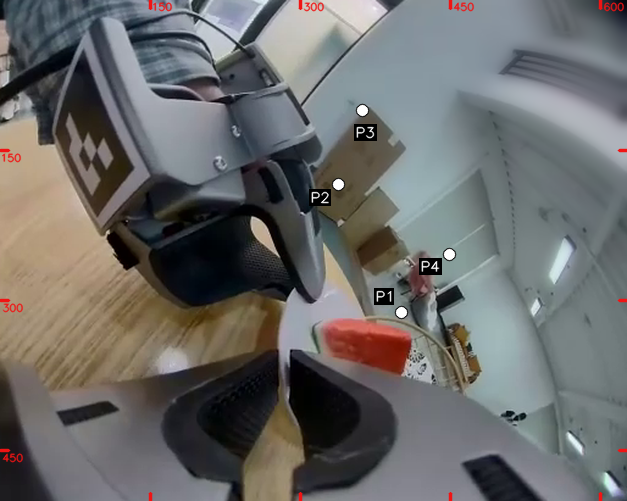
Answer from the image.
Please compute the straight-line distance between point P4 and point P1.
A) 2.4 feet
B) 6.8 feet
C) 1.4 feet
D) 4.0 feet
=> B) 6.8 feet
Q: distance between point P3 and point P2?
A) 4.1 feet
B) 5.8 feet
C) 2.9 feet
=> C) 2.9 feet
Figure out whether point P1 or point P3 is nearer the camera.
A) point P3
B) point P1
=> A) point P3
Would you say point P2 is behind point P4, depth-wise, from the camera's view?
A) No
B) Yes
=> A) No
